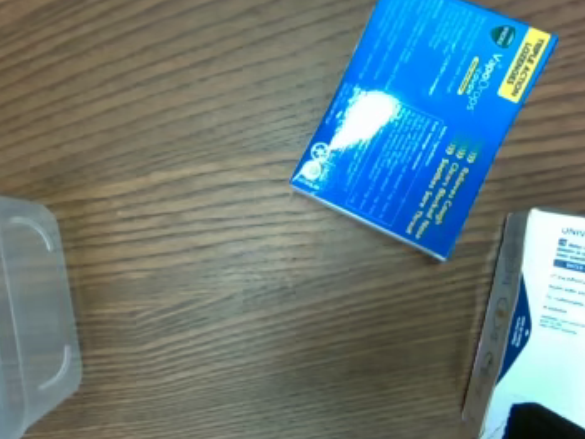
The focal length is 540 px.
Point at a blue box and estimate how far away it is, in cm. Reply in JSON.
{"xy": [447, 62], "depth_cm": 24.7}
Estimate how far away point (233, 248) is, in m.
0.293
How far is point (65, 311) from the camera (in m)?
0.295
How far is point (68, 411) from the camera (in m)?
0.308
